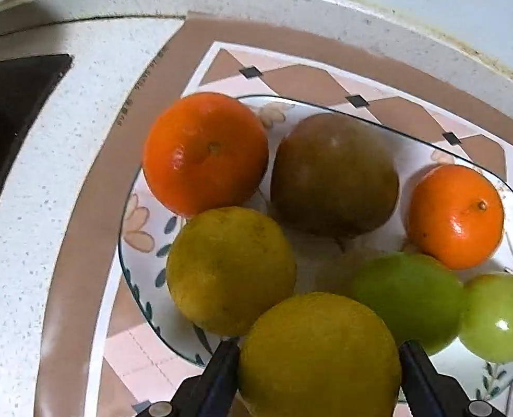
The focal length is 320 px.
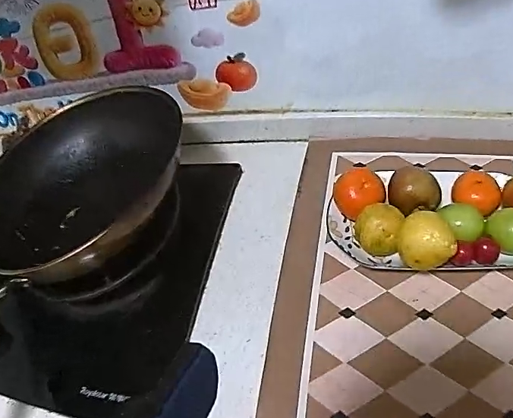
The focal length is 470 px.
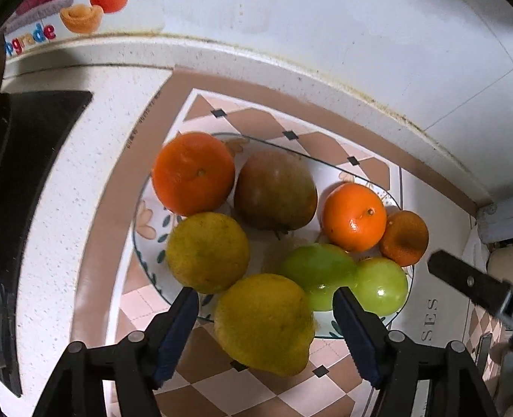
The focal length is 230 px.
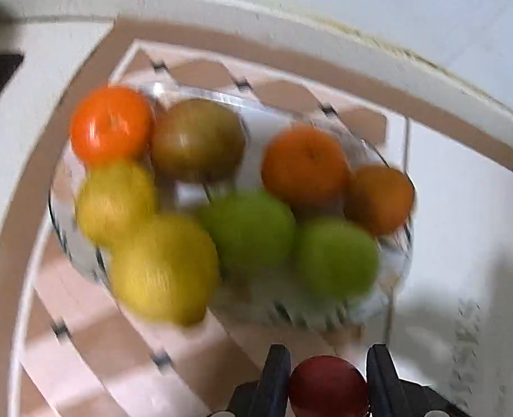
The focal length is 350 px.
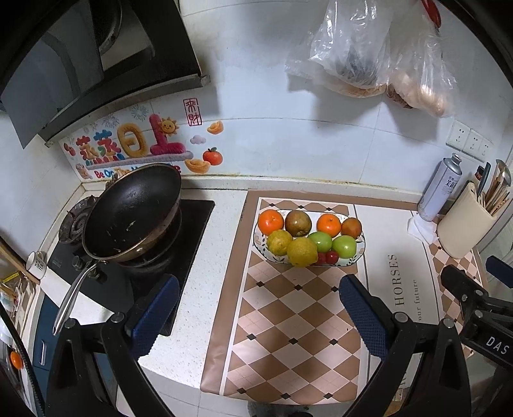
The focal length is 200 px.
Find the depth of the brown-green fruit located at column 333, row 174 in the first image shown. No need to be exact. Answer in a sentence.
The scene depth at the brown-green fruit located at column 333, row 174 in the first image shown is 131 mm.
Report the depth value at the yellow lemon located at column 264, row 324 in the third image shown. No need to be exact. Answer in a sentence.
The yellow lemon located at column 264, row 324 in the third image shown is at a depth of 110 mm.
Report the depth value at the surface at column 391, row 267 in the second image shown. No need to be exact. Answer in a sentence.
Measured from the camera, the surface at column 391, row 267 in the second image shown is 491 mm away.
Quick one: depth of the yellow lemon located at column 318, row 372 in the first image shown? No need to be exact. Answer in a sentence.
Relative to the camera, the yellow lemon located at column 318, row 372 in the first image shown sits at a depth of 85 mm.
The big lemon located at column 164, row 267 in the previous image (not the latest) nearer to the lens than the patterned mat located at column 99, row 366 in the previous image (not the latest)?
Yes
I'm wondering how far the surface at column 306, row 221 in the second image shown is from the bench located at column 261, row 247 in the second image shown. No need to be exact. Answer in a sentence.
Between the bench located at column 261, row 247 in the second image shown and the surface at column 306, row 221 in the second image shown, the distance is 67 mm.
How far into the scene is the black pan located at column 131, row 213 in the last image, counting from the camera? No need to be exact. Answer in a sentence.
The black pan located at column 131, row 213 in the last image appears at a camera distance of 494 mm.
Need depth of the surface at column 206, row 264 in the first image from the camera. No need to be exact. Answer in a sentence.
Seen from the camera, the surface at column 206, row 264 in the first image lies at a depth of 123 mm.
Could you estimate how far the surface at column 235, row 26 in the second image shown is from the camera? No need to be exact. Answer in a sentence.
From the lens, the surface at column 235, row 26 in the second image shown is about 612 mm away.
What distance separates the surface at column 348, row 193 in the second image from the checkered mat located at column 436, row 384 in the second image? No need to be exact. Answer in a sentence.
Measured in 3D, the distance from the surface at column 348, row 193 in the second image to the checkered mat located at column 436, row 384 in the second image is 239 mm.
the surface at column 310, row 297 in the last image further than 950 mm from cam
No
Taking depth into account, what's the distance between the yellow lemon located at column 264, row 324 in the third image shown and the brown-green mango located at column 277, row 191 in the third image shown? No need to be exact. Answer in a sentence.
The vector from the yellow lemon located at column 264, row 324 in the third image shown to the brown-green mango located at column 277, row 191 in the third image shown has a length of 84 mm.
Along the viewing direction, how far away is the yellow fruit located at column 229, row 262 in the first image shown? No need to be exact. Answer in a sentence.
The depth of the yellow fruit located at column 229, row 262 in the first image shown is 123 mm.
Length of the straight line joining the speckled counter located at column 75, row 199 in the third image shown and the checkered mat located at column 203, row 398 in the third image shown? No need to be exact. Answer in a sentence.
Between the speckled counter located at column 75, row 199 in the third image shown and the checkered mat located at column 203, row 398 in the third image shown, the distance is 229 mm.
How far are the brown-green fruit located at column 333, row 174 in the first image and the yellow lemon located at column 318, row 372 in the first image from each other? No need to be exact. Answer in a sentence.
The brown-green fruit located at column 333, row 174 in the first image and the yellow lemon located at column 318, row 372 in the first image sit about 80 mm from each other.
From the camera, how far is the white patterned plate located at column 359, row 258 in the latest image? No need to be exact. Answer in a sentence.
The camera sees the white patterned plate located at column 359, row 258 in the latest image at a depth of 406 mm.
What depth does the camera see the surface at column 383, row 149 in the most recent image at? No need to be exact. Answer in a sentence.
From where the picture was taken, the surface at column 383, row 149 in the most recent image is about 440 mm away.
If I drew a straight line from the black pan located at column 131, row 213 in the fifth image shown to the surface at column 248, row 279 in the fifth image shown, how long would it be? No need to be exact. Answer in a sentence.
The 3D distance between the black pan located at column 131, row 213 in the fifth image shown and the surface at column 248, row 279 in the fifth image shown comes to 389 mm.
